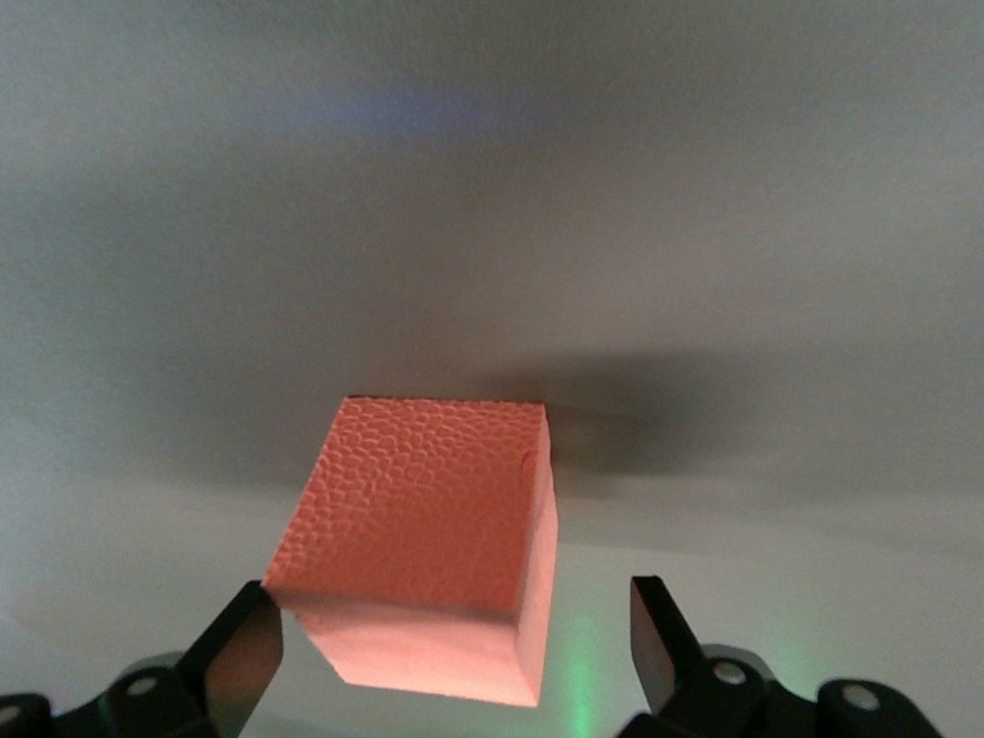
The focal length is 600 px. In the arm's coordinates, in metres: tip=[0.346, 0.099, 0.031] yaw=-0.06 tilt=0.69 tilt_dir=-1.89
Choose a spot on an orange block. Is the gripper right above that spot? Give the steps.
Orange block: at (411, 565)
Going straight down, the gripper lands at: (456, 587)
Offset right in the picture ~ -0.005 m
Offset up in the picture ~ 0.035 m
Picture right, in the arm's axes = (cos(yaw), sin(yaw)) = (cos(-0.06), sin(-0.06)) = (0.998, -0.060)
Picture up, in the arm's axes = (-sin(yaw), cos(yaw)) = (0.060, 0.998)
Move = offset right * picture right + offset up * picture up = -0.005 * (0.998, -0.060) + 0.035 * (0.060, 0.998) = (-0.003, 0.035) m
Goal = tip + move = (0.346, 0.099) + (-0.003, 0.035) = (0.343, 0.134) m
Distance to move = sqrt((-0.003)**2 + 0.035**2) = 0.035 m
Lined up (within 0.02 m)? 0.035 >= 0.02, so no
